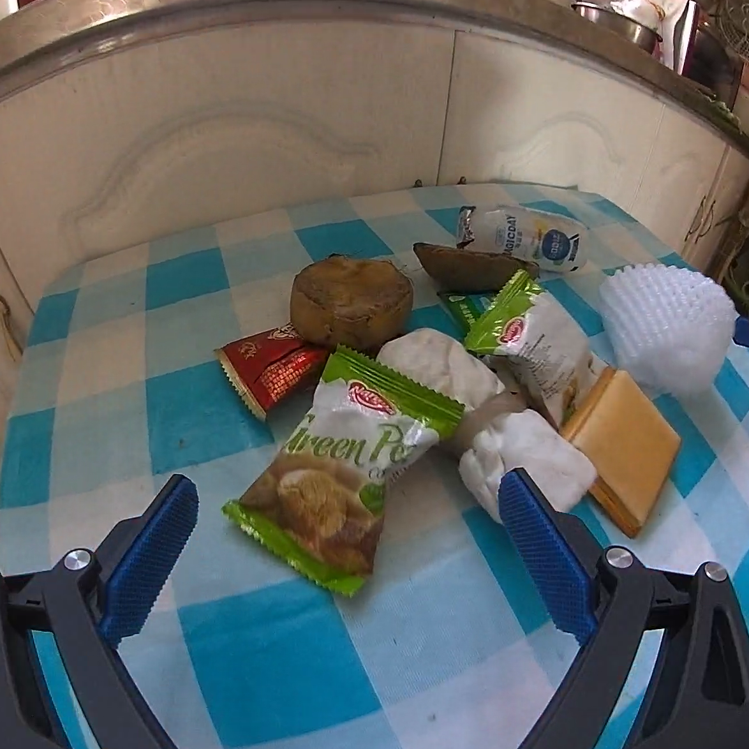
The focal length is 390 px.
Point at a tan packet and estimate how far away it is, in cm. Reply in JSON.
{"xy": [624, 453], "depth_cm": 13.6}
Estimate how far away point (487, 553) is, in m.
0.129
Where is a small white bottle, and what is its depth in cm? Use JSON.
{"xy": [529, 235], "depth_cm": 22.9}
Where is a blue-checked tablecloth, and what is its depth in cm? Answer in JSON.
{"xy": [288, 672], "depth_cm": 10.0}
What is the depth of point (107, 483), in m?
0.142
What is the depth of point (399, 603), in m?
0.117
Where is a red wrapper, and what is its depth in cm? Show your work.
Pixel: (273, 363)
Endpoints: (234, 388), (301, 337)
Size in pixels = sqrt((301 - 234)^2 + (388 - 337)^2) = 84 px
True size ≈ 3.7 cm
Distance from the camera = focal length * true size / size in pixels = 390 * 3.7 / 84 = 17.2 cm
